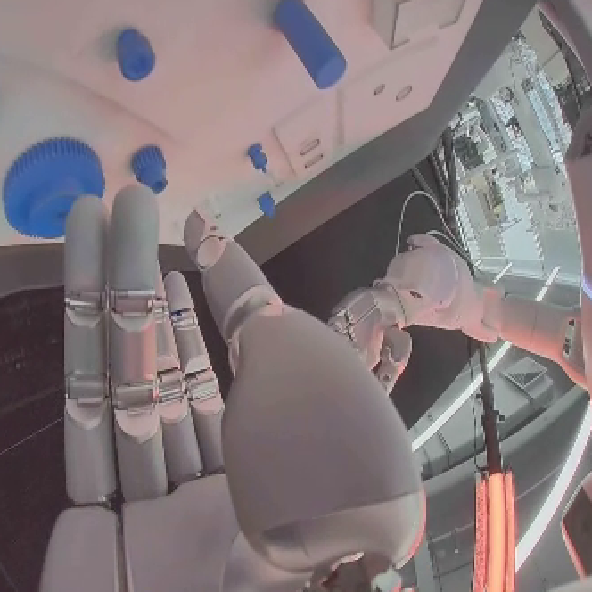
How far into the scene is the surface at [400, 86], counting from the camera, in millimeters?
213 millimeters

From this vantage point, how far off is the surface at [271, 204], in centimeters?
31.0 centimeters

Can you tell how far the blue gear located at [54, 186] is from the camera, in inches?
2.9 inches

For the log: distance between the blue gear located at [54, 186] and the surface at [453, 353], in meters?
1.782 meters

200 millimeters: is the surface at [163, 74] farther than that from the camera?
Nope

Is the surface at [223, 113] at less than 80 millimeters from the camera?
Nope

